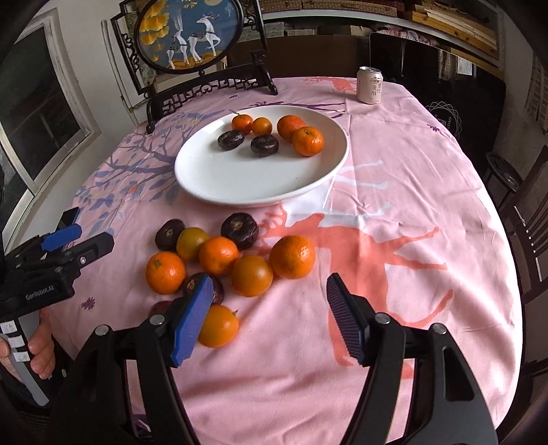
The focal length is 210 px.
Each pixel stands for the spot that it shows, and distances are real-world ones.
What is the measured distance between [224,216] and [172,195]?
0.105 meters

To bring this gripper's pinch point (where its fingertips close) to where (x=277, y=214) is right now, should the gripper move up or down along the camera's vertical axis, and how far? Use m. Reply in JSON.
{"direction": "up", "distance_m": 0.047}

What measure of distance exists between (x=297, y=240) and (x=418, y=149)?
11.06 inches

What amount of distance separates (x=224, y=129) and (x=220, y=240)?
0.256 metres

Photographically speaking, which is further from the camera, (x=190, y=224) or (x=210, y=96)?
(x=210, y=96)

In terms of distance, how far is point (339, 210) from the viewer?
0.228 m

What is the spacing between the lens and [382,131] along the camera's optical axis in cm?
31.4

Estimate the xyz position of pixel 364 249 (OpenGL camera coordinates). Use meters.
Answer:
(0.093, -0.025, -0.193)

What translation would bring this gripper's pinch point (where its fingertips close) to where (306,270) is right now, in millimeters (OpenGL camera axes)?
(28, -3, -41)

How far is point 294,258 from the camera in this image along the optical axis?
16.7 centimetres

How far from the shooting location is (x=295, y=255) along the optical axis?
16.8 cm

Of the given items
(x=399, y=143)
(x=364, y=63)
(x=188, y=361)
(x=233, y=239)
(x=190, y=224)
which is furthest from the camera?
(x=364, y=63)

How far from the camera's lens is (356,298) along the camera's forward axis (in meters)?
0.088

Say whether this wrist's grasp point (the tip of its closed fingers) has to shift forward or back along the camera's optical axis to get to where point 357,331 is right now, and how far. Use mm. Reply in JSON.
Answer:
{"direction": "back", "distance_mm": 59}

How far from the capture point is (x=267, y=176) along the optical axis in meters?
0.274

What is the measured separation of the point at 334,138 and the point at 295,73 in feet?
3.293

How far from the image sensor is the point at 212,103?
1.690ft

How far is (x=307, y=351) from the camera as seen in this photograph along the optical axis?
0.147 metres

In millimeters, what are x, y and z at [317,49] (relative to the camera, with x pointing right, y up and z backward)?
(251, 946, -830)

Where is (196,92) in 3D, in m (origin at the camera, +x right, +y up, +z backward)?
(-0.222, 0.387, -0.506)

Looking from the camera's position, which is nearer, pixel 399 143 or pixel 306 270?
pixel 306 270

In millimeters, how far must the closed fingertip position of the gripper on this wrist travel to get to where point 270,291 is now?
62

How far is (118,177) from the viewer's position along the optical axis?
372 mm

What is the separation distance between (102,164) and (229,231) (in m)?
0.501

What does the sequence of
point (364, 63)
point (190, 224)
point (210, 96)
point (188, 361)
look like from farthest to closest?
point (364, 63) > point (210, 96) > point (190, 224) > point (188, 361)

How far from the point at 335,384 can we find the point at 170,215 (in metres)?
0.271
